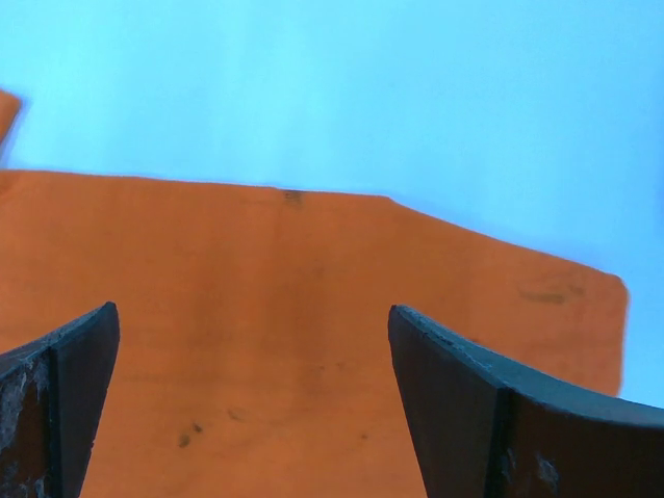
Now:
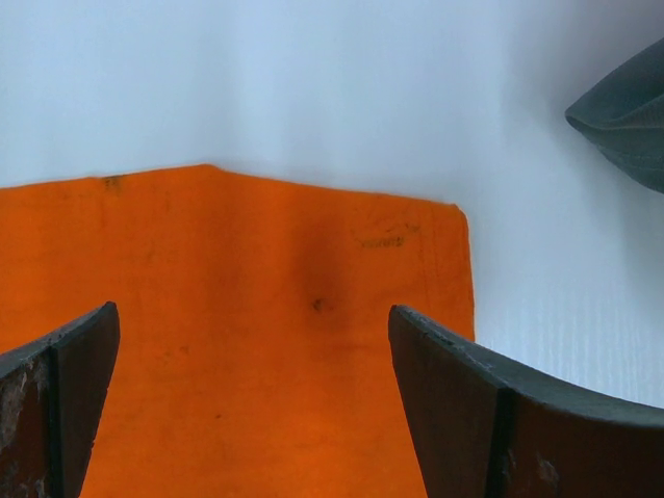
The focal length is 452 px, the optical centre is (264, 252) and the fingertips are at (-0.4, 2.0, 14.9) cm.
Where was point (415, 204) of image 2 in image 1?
[580, 270]
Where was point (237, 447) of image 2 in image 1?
[378, 469]
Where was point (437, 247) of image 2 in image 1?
[596, 312]
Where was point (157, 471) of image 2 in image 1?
[295, 482]
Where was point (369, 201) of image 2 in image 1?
[537, 258]
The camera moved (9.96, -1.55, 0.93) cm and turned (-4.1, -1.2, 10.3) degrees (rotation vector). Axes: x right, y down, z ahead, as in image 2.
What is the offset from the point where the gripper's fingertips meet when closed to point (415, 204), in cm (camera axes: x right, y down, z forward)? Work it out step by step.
In image 1: (580, 270)
Lens distortion: small
Without the rotation = (580, 270) rotated by (4.1, 1.2, -10.3) degrees = (591, 179)
Parallax in x = 591 - 415 = 176 px
Pixels from centre = 591 - 264 = 327 px
Depth = (focal length * move right - pixels from centre * move ahead) / parallax = (452 * 9.96 - 327 * 0.93) / 176 = (4501.92 - 304.11) / 176 = 4197.81 / 176 = 23.9 cm
Right of the camera = (x - centre x) * depth / focal length = (415 - 264) * 23.9 / 452 = 8.0 cm
Down from the camera = (y - centre y) * depth / focal length = (204 - 252) * 23.9 / 452 = -2.5 cm
Offset = (right, down, depth) - fingertips = (8.0, -2.5, 23.9) - (-0.4, 2.0, 14.9) = (8.4, -4.5, 9.0) cm
Between the fingers? no
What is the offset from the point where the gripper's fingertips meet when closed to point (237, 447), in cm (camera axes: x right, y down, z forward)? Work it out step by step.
In image 1: (378, 469)
Lens distortion: small
Without the rotation = (378, 469) rotated by (4.1, 1.2, -10.3) degrees = (418, 408)
Parallax in x = 418 - 237 = 181 px
Pixels from centre = 418 - 264 = 154 px
Depth = (focal length * move right - pixels from centre * move ahead) / parallax = (452 * 9.96 - 154 * 0.93) / 181 = (4501.92 - 143.22) / 181 = 4358.7 / 181 = 24.1 cm
Right of the camera = (x - centre x) * depth / focal length = (237 - 264) * 24.1 / 452 = -1.4 cm
Down from the camera = (y - centre y) * depth / focal length = (447 - 252) * 24.1 / 452 = 10.4 cm
Offset = (right, down, depth) - fingertips = (-1.4, 10.4, 24.1) - (-0.4, 2.0, 14.9) = (-1.0, 8.4, 9.2) cm
Between the fingers? no
